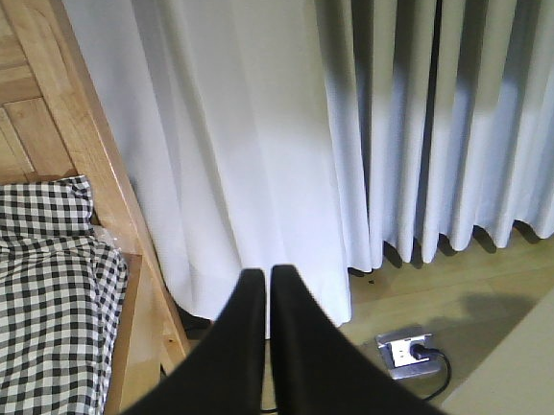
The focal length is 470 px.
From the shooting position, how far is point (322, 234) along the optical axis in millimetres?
1047

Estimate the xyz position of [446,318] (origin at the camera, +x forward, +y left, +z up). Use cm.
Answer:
(123.7, -42.8, -28.0)

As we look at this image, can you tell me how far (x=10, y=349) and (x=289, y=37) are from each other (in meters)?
0.644

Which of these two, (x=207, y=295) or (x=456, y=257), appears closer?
(x=207, y=295)

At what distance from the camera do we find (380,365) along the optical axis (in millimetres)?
1157

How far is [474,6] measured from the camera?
0.991 m

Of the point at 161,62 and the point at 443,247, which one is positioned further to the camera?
the point at 443,247

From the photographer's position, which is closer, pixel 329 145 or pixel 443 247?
pixel 329 145

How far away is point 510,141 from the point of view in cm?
117.9

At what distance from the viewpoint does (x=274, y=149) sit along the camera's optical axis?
0.936 meters

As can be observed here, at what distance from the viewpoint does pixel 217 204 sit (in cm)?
95.4

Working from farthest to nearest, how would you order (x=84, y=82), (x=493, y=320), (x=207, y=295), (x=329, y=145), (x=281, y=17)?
(x=493, y=320) → (x=207, y=295) → (x=329, y=145) → (x=281, y=17) → (x=84, y=82)

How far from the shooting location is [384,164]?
1.131 m

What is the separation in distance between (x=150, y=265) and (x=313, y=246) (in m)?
0.351

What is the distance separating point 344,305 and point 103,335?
62.6 centimetres

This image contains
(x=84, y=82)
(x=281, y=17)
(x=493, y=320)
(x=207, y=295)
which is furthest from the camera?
(x=493, y=320)

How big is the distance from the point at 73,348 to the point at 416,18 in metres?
0.840

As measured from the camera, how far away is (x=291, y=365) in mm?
79

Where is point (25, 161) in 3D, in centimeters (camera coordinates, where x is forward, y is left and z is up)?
(79.7, 42.5, 7.8)

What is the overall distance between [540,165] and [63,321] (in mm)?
1199

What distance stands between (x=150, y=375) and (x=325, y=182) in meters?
0.491

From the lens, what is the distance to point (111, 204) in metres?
0.855

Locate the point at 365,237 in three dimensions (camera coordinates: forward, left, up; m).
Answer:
(1.263, -0.232, -0.078)
